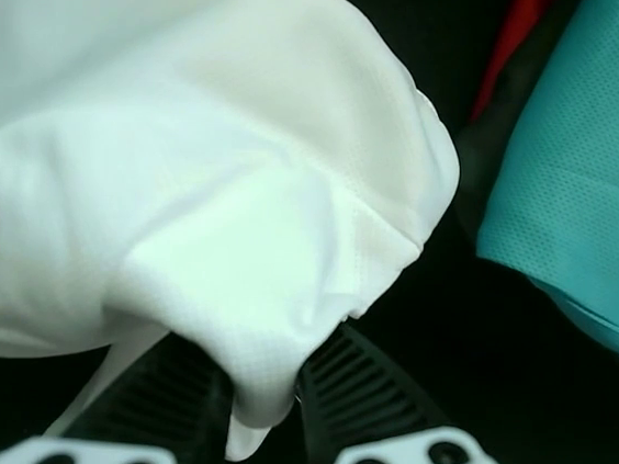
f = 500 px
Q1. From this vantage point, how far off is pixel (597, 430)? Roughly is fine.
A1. about 23 centimeters

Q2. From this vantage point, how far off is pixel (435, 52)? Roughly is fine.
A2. about 21 centimeters

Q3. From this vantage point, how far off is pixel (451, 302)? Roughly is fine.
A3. about 21 centimeters

